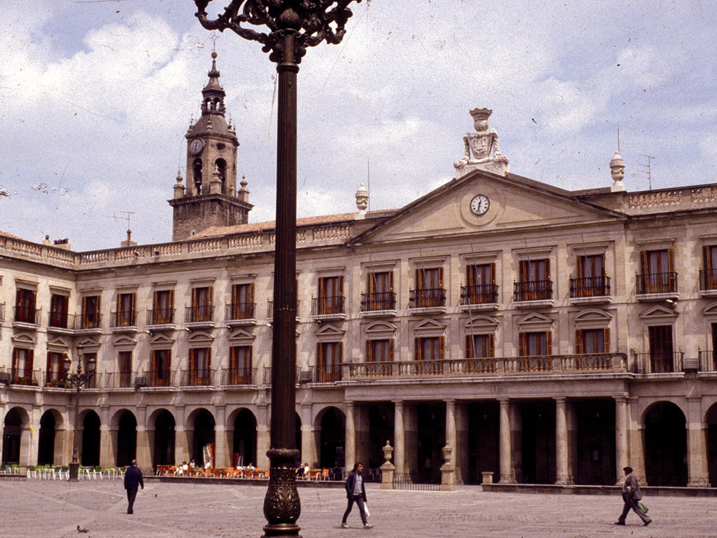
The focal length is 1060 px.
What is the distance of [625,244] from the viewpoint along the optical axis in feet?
154

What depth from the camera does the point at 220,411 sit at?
182ft

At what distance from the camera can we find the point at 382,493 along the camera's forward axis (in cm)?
4109

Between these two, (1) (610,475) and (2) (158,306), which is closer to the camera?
(1) (610,475)

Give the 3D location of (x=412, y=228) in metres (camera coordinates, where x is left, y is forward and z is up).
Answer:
(-2.64, 52.11, 1.97)

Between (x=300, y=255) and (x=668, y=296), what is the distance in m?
19.2

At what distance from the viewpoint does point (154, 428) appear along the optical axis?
58.1 meters

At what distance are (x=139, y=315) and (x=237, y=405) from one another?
8.44 metres

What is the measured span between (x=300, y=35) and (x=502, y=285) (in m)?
37.0

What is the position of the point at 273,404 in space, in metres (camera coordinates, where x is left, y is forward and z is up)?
(1.02, 12.72, -1.63)

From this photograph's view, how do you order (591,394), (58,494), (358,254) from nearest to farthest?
(58,494)
(591,394)
(358,254)

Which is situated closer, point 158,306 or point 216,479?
point 216,479

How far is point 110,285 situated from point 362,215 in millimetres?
16055

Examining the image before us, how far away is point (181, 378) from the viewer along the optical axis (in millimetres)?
57209

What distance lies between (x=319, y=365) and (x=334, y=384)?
1764 mm

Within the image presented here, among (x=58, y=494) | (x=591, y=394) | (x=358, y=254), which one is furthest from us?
(x=358, y=254)

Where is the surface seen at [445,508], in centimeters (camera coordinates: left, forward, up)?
(-257, 3105, -704)

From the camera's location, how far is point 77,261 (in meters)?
62.3

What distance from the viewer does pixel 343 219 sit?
59.8 meters

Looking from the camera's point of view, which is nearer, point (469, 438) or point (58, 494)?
point (58, 494)

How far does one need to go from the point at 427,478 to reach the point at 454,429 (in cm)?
474

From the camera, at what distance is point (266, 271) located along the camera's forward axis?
55590 millimetres

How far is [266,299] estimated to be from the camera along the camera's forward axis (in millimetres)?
55465
